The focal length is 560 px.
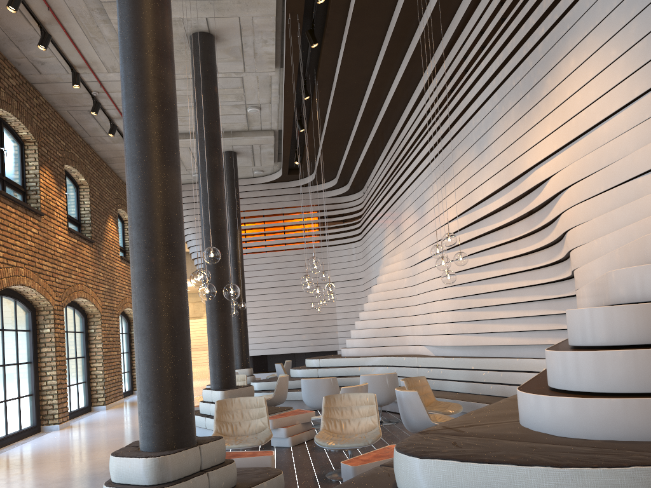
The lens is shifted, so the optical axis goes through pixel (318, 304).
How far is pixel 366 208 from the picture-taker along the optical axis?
1511 centimetres

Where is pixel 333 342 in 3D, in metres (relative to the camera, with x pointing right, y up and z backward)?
(0.42, -1.10, -16.21)

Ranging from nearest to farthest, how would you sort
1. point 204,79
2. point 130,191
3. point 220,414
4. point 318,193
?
point 130,191, point 220,414, point 204,79, point 318,193

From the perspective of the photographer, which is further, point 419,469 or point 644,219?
point 644,219

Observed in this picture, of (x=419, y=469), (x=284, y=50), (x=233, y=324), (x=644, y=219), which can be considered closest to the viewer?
(x=419, y=469)

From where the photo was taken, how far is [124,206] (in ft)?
52.2

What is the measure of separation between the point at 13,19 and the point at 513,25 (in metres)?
6.80

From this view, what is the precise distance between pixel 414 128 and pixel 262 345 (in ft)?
28.7

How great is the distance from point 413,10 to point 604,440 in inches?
270

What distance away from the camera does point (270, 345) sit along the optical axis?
16.6m

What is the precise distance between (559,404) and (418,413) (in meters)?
3.50

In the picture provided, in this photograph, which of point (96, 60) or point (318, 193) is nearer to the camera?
point (96, 60)

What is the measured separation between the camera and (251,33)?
8.47 m

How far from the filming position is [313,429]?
7603 millimetres

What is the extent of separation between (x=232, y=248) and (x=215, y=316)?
567cm

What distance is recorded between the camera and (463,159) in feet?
23.9

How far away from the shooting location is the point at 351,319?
1598 centimetres

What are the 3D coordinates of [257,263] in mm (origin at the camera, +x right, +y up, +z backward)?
(-1813, 1222, -16607)

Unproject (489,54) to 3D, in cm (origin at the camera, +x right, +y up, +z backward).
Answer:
(191, 280, -626)

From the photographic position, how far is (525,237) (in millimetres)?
6368

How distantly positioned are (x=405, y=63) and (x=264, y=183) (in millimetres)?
8411

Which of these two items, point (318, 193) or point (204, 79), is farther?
point (318, 193)

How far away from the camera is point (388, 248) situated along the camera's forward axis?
39.9ft
